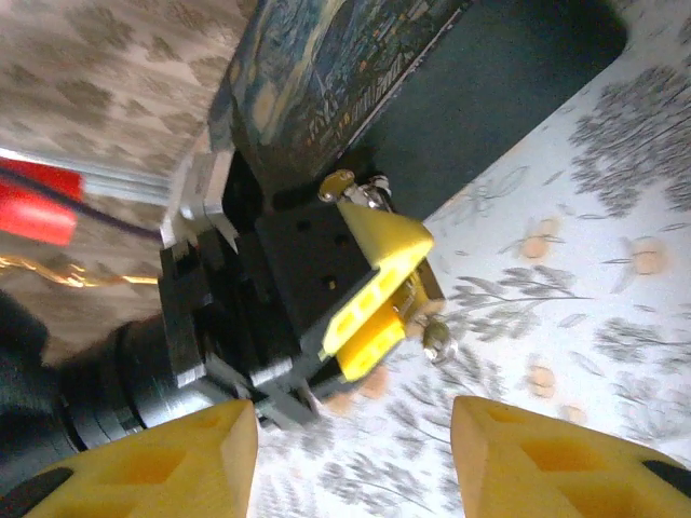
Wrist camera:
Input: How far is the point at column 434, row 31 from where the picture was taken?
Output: about 15.0 cm
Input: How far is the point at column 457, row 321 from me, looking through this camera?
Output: about 23.3 cm
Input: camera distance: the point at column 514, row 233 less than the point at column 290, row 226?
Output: no
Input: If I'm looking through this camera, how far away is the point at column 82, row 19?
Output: about 47.5 cm
